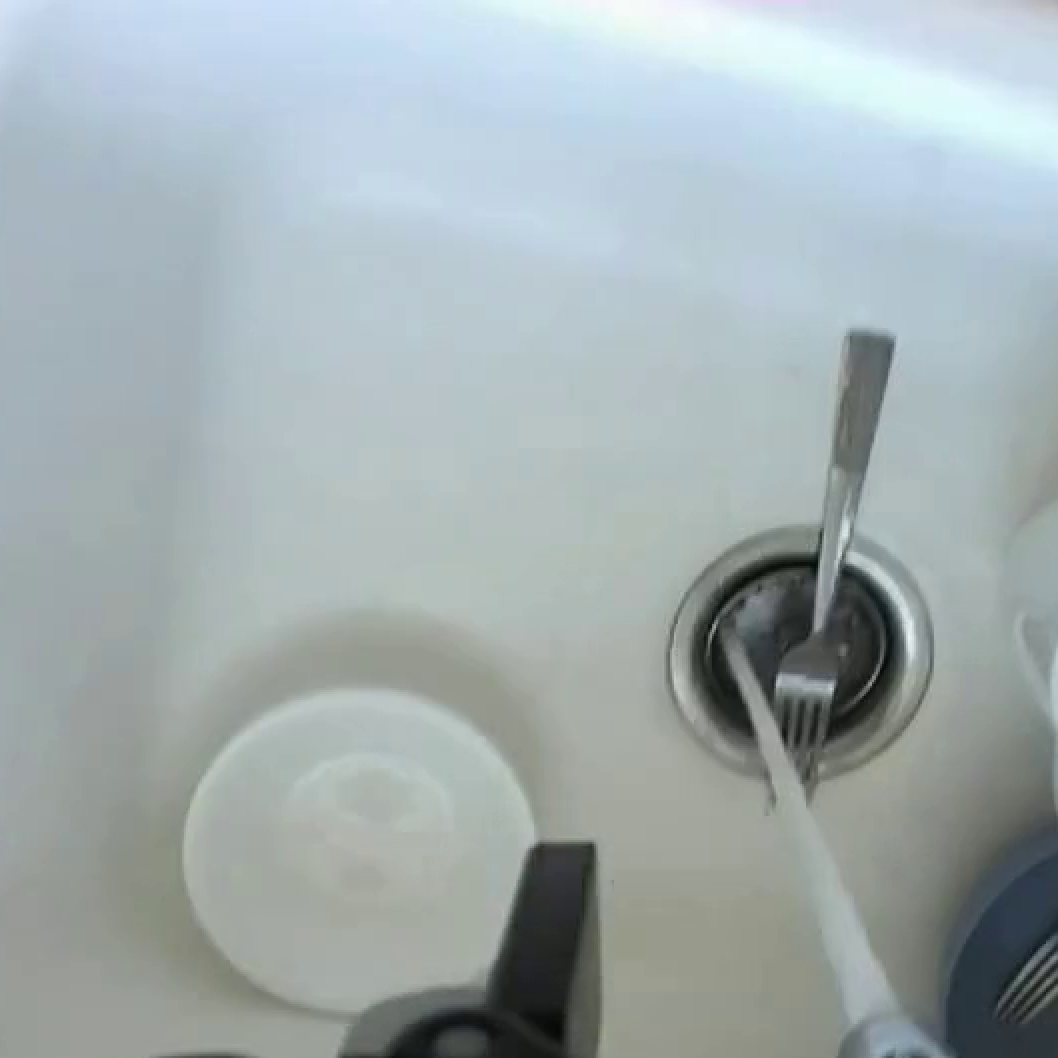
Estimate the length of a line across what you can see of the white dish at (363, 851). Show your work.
Real span ≈ 14.4 cm
Edges: (297, 1004), (407, 695)
Span in pixels = √((407 − 297)² + (1004 − 695)²) = 328 px
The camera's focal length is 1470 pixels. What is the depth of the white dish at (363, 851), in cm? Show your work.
Depth = focal length × real span ÷ span in pixels = 1470 × 14.4 ÷ 328 = 64.5 cm
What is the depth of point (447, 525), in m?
0.57
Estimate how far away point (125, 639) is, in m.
0.55
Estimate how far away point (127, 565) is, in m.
0.54
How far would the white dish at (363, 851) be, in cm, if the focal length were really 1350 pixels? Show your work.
Depth = focal length × real span ÷ span in pixels = 1350 × 14.4 ÷ 328 = 59.3 cm
